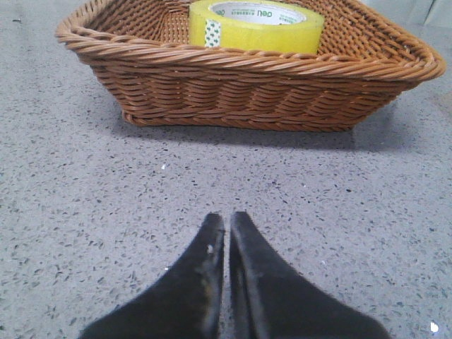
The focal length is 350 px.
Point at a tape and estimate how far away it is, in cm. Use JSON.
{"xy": [256, 25], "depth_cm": 25.4}
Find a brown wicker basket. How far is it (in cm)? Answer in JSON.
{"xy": [247, 92], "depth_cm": 22.4}
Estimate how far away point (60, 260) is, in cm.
15.6
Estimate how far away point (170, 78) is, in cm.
21.2
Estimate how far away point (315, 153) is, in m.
0.245
